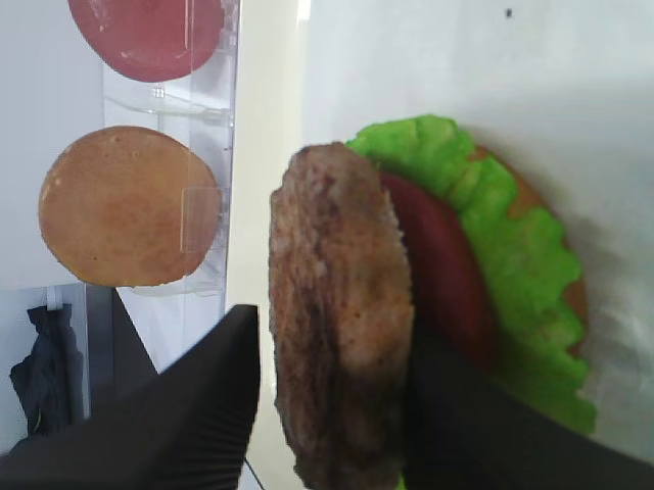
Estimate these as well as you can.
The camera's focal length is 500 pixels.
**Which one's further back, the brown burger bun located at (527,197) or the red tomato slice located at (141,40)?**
red tomato slice

